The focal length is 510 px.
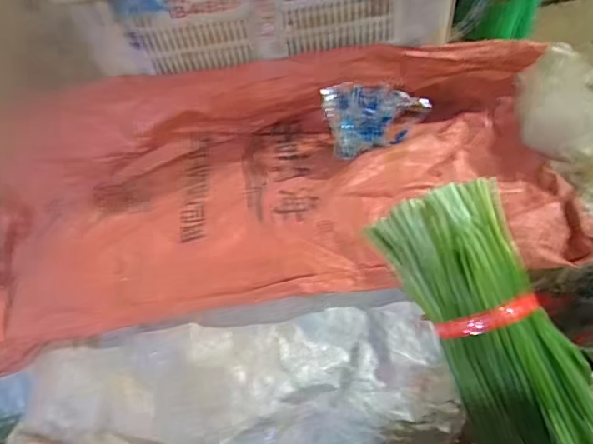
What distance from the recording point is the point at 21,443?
678mm

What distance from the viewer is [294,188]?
77.6cm

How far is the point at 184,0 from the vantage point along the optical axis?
30.75 inches

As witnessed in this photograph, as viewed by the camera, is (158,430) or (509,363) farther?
(158,430)

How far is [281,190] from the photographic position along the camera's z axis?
0.779 m

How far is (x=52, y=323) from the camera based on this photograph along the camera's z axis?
710 mm

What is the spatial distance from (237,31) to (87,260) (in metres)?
0.428

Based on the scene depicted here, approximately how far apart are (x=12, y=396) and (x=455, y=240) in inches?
42.58

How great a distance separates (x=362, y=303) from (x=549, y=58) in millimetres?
498

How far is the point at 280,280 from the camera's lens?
696 mm

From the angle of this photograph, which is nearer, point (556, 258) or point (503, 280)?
point (503, 280)

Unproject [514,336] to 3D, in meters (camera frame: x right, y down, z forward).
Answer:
(0.150, 0.079, 0.354)

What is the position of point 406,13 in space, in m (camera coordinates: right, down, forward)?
(0.172, -0.325, 0.813)

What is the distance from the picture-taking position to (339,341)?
2.275 ft

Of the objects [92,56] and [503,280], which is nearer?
[503,280]

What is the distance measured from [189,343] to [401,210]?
15.52 inches

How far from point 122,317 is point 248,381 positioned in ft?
0.648

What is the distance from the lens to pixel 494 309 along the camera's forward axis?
35.9 cm

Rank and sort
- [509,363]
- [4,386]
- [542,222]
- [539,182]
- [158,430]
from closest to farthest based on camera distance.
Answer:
[509,363], [158,430], [542,222], [539,182], [4,386]

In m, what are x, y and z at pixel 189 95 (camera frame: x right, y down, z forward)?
(-0.182, -0.215, 0.877)

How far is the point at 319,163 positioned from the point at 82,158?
412 millimetres

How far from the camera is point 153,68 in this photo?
877mm

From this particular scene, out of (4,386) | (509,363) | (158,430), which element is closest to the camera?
(509,363)
